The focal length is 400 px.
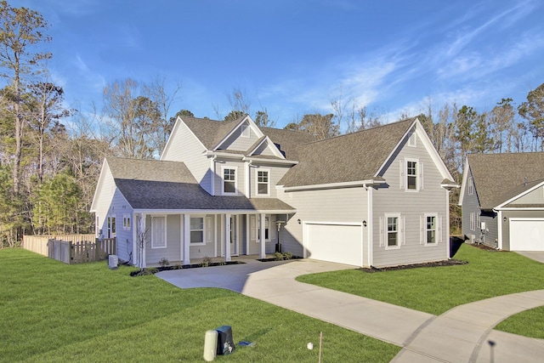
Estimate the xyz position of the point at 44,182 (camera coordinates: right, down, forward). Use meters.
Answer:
(-15.68, 0.06, 27.78)

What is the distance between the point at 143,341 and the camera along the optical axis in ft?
23.9

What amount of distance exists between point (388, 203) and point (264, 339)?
11244 millimetres

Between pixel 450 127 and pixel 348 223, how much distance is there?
29303mm

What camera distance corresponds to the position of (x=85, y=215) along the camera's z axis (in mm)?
29094

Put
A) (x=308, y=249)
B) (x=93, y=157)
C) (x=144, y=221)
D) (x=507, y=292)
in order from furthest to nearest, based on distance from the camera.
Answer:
(x=93, y=157), (x=308, y=249), (x=144, y=221), (x=507, y=292)

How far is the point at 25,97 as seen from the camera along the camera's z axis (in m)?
31.8

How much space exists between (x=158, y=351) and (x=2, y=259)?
16.9m

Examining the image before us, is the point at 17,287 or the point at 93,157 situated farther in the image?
the point at 93,157

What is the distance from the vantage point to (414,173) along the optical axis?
18.4 meters

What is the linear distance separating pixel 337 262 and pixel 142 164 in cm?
1099

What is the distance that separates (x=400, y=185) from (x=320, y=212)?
151 inches

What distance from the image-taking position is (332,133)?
44.5m

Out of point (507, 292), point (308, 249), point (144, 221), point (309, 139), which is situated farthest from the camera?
point (309, 139)

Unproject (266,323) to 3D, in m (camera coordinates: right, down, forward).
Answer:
(-0.12, 3.00, 8.51)

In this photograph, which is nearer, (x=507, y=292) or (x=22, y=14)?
(x=507, y=292)

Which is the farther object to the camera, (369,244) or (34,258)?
(34,258)

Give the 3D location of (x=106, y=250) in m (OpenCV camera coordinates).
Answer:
(-7.81, 3.25, 19.03)

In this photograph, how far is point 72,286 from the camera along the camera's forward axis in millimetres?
12492

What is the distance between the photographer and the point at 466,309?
32.3 feet

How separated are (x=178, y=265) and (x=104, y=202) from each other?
7543 mm

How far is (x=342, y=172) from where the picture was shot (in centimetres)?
1820

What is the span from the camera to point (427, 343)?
7.34 meters
